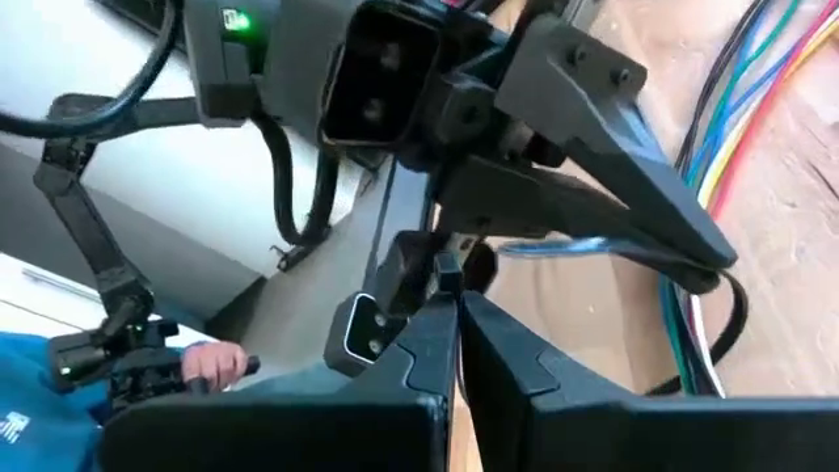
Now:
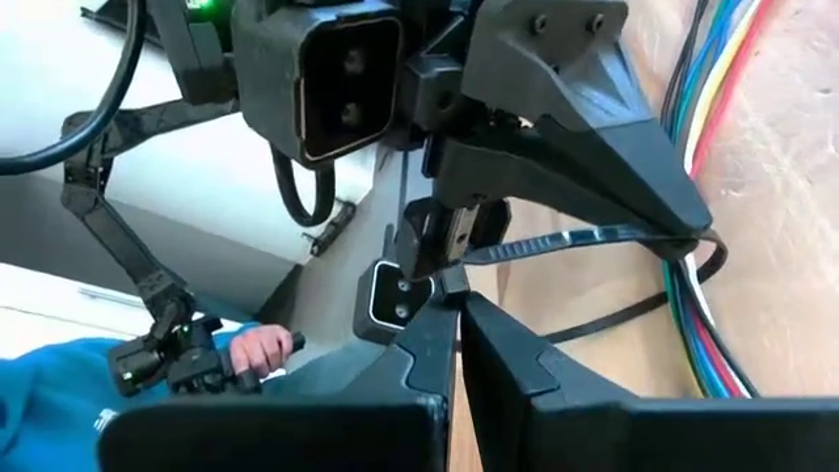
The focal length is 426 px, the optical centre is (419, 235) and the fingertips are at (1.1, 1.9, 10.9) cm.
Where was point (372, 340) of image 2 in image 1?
[343, 371]
